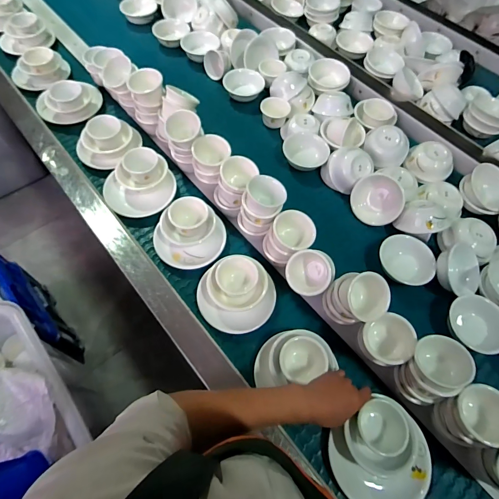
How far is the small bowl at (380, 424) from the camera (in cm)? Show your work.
Edges: (383, 399), (383, 456)
Physical size ≈ 9.0 cm
Size in the image = 456 − 399 = 57 px
Focal length ≈ 320 px
Depth = focal length × physical size / size in the image = 320 × 9.0 / 57 = 50.5 cm
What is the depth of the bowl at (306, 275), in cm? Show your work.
Edges: (284, 273), (335, 273)
Physical size ≈ 9.1 cm
Size in the image = 335 − 284 = 51 px
Depth = focal length × physical size / size in the image = 320 × 9.1 / 51 = 57.1 cm
